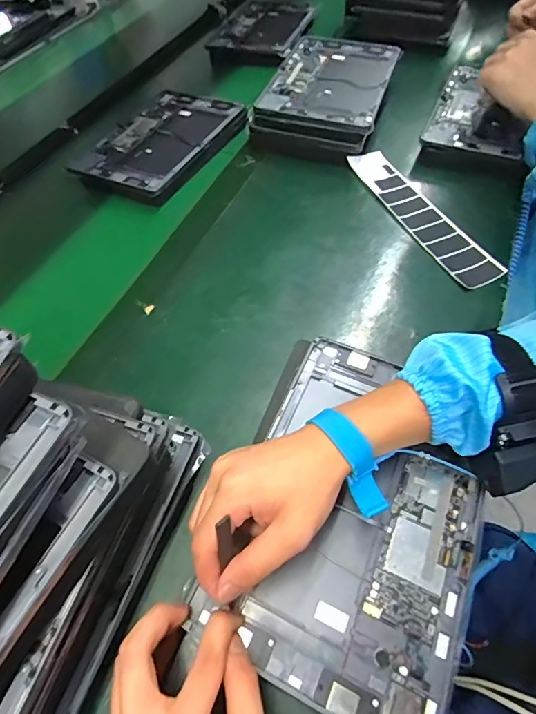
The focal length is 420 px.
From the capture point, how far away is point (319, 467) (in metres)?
0.272

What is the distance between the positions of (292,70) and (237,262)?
35.6 centimetres

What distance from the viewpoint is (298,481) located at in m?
0.264

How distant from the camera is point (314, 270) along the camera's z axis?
49.9 cm

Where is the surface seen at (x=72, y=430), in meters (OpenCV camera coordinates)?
(-0.097, 0.036, 0.208)

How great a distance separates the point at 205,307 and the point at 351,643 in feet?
1.078

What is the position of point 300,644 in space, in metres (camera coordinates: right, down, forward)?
(0.020, 0.186, 0.281)

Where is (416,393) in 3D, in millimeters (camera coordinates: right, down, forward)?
(102, 25, 297)

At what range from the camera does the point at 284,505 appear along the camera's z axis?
26.0 centimetres

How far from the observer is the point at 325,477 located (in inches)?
10.67

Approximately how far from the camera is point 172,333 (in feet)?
1.475

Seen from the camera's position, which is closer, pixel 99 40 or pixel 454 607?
pixel 454 607

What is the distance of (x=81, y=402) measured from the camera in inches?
11.58

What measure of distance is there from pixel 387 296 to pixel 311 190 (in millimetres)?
215

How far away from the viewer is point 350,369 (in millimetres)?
387

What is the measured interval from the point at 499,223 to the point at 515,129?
4.98 inches

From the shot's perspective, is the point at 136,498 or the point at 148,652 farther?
the point at 136,498

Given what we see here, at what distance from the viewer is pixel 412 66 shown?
70.6 cm

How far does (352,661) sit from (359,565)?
0.182ft

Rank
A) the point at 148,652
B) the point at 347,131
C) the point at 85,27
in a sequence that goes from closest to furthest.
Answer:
the point at 148,652 < the point at 347,131 < the point at 85,27

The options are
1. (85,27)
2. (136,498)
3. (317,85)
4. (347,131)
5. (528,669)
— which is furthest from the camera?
(85,27)

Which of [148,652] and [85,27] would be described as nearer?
[148,652]

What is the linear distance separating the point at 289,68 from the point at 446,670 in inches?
29.11
